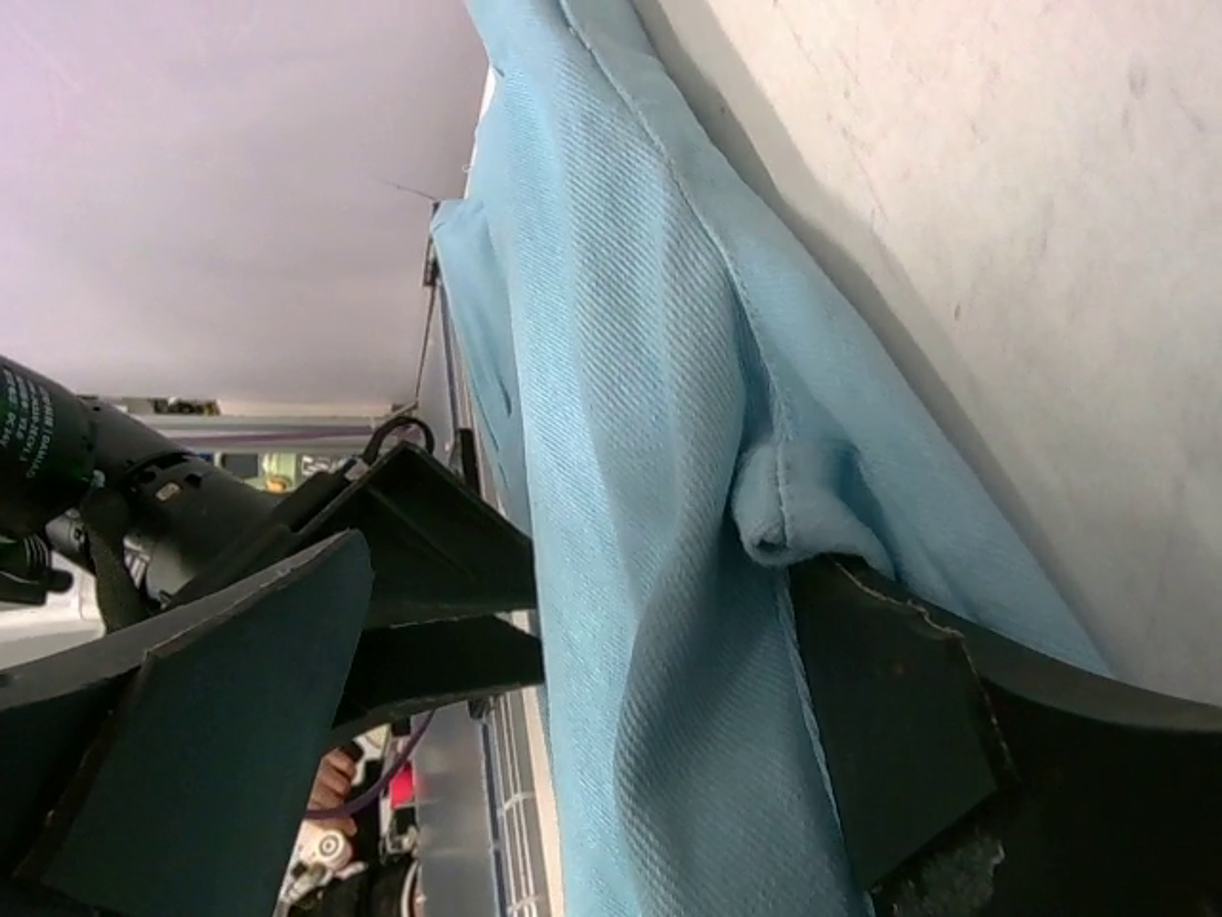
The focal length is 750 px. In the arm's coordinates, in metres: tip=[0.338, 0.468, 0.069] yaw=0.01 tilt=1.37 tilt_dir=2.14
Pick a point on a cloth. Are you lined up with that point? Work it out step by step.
Cloth: pixel (701, 425)
Going straight down, the gripper lands at: (629, 553)
Offset right in the picture ≈ 0.017 m
Offset up in the picture ≈ 0.024 m
Picture right, in the arm's axes = (cos(yaw), sin(yaw)) = (cos(0.01), sin(0.01)) = (1.000, 0.010)
Picture up, in the arm's axes = (-sin(yaw), cos(yaw)) = (-0.010, 1.000)
Move = offset right × picture right + offset up × picture up = 0.017 × (1.000, 0.010) + 0.024 × (-0.010, 1.000) = (0.017, 0.024) m
Target = tip + move = (0.338, 0.468) + (0.017, 0.024) = (0.355, 0.492) m
Distance to move = √(0.017² + 0.024²) = 0.029 m
Lined up (within 0.02 m)? 0.029 ≥ 0.02, so no
